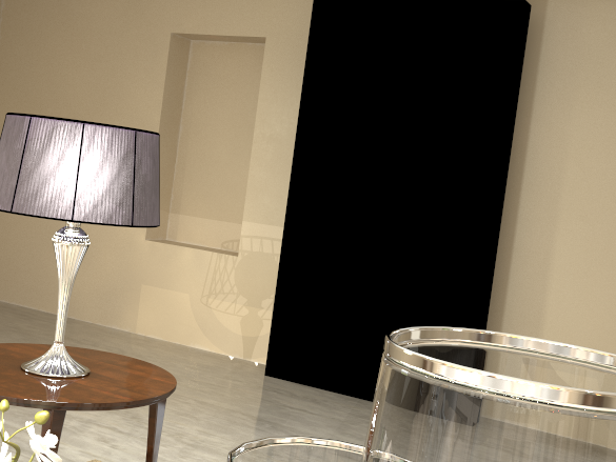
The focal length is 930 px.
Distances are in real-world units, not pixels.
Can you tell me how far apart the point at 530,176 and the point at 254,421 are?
192 cm

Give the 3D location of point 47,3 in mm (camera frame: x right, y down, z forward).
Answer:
(-1797, -1571, 6347)

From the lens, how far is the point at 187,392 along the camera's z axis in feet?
15.2

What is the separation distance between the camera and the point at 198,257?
228 inches

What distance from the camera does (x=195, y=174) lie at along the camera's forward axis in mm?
6073

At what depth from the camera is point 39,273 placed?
6.35 metres

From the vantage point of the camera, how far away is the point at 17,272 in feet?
21.1

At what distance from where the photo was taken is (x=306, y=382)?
5.14m

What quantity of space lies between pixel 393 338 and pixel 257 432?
3.41m

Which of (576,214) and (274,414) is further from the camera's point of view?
(576,214)

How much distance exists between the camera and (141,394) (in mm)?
2413

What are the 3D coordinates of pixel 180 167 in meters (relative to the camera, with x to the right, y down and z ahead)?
(-0.84, -0.42, 6.12)

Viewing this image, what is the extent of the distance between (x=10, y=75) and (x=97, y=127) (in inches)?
179

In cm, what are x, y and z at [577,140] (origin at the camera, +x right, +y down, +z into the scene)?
(136, -46, 478)

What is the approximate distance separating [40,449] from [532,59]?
13.8 ft

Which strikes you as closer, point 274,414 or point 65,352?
point 65,352

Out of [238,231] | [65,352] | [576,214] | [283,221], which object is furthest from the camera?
[238,231]

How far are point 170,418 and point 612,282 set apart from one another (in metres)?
2.27

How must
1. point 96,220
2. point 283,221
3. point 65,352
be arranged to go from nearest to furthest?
point 96,220 < point 65,352 < point 283,221

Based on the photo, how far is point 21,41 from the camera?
6.45 m

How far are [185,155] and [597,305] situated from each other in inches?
109

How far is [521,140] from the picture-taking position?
491 centimetres

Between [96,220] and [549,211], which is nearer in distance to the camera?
[96,220]
